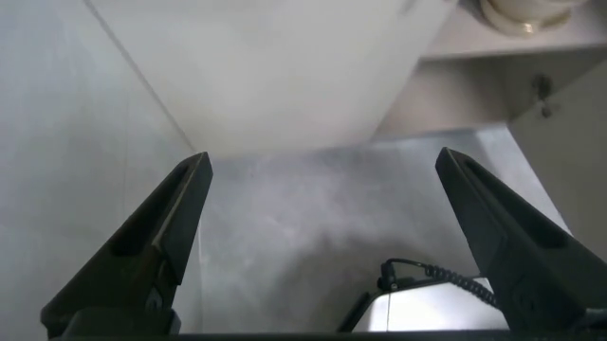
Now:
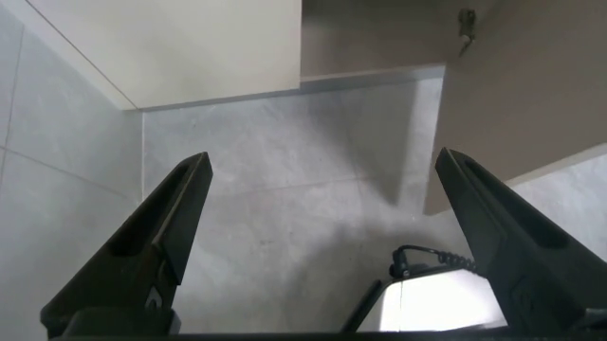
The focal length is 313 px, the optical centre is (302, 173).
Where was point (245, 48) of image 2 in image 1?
[338, 117]
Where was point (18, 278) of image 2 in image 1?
out of view
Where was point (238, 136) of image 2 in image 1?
[296, 189]
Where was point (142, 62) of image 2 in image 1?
[231, 130]
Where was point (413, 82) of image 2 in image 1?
[468, 135]
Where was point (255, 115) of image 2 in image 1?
[313, 166]
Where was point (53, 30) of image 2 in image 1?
[156, 105]
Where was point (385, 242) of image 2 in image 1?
hidden
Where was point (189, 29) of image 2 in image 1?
[293, 104]
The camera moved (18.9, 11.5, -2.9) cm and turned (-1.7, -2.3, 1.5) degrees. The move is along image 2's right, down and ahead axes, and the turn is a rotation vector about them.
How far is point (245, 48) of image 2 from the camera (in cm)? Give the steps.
Same point in image 1: (338, 117)
Lens distortion: small
Corrected for the turn = (338, 117) rotated by (1.7, 2.3, -1.5) degrees = (349, 106)
Disparity in x = 349 - 245 = 104 px
Pixels from centre = 349 - 302 = 47 px
Depth = (focal length * move right - pixels from centre * move ahead) / disparity = (313 * 18.9 - 47 * (-2.9)) / 104 = (5915.7 - (-136.3)) / 104 = 6052 / 104 = 58.2 cm
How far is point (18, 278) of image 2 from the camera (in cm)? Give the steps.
Same point in image 1: out of view, so can't triangulate
Depth by eye: about 42.2 cm
